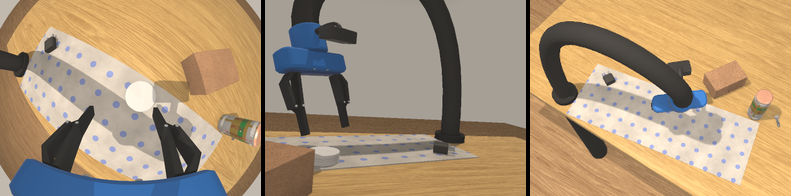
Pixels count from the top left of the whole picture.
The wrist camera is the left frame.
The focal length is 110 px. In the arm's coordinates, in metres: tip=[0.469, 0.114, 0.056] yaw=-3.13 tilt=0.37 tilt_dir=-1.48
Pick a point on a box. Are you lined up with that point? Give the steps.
Box: at (210, 71)
Spot straight below the gripper: (125, 108)
Offset right in the picture ≈ 0.162 m
Offset up in the picture ≈ 0.077 m
Picture right, in the arm's axes = (cos(yaw), sin(yaw)) = (cos(-3.13), sin(-3.13)) = (-1.000, -0.012)
Picture up, in the arm's axes = (-sin(yaw), cos(yaw)) = (0.012, -1.000)
Move = offset right × picture right + offset up × picture up = 0.162 × (-1.000, -0.012) + 0.077 × (0.012, -1.000) = (-0.161, -0.079) m
Goal = tip + move = (0.469, 0.114) + (-0.161, -0.079) = (0.308, 0.035) m
Distance to move = √((-0.161)² + (-0.079)²) = 0.179 m
Lined up (within 0.02 m)? 0.179 ≥ 0.02, so no
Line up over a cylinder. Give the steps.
Cylinder: at (140, 96)
Spot straight below the gripper: (125, 108)
Offset right in the picture ≈ 0.030 m
Offset up in the picture ≈ 0.026 m
Picture right, in the arm's axes = (cos(yaw), sin(yaw)) = (cos(-3.13), sin(-3.13)) = (-1.000, -0.012)
Picture up, in the arm's axes = (-sin(yaw), cos(yaw)) = (0.012, -1.000)
Move = offset right × picture right + offset up × picture up = 0.030 × (-1.000, -0.012) + 0.026 × (0.012, -1.000) = (-0.030, -0.026) m
Goal = tip + move = (0.469, 0.114) + (-0.030, -0.026) = (0.439, 0.088) m
Distance to move = √((-0.030)² + (-0.026)²) = 0.040 m
Already lined up (within 0.02 m)? 0.040 ≥ 0.02, so no
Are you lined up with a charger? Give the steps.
Charger: at (50, 44)
Spot straight below the gripper: (125, 108)
Offset right in the picture ≈ -0.203 m
Offset up in the picture ≈ 0.158 m
Picture right, in the arm's axes = (cos(yaw), sin(yaw)) = (cos(-3.13), sin(-3.13)) = (-1.000, -0.012)
Picture up, in the arm's axes = (-sin(yaw), cos(yaw)) = (0.012, -1.000)
Move = offset right × picture right + offset up × picture up = -0.203 × (-1.000, -0.012) + 0.158 × (0.012, -1.000) = (0.205, -0.156) m
Goal = tip + move = (0.469, 0.114) + (0.205, -0.156) = (0.674, -0.042) m
Distance to move = √(0.205² + (-0.156)²) = 0.258 m
Lined up (within 0.02 m)? 0.258 ≥ 0.02, so no
